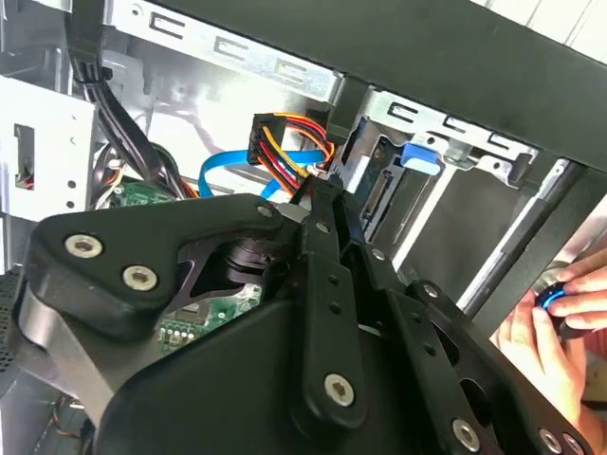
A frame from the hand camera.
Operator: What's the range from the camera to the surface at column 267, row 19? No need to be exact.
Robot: I'd say 5 inches.
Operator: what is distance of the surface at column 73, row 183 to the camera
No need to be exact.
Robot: Roughly 6 inches from the viewpoint.
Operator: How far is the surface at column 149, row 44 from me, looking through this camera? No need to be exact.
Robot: It's 11 inches away.
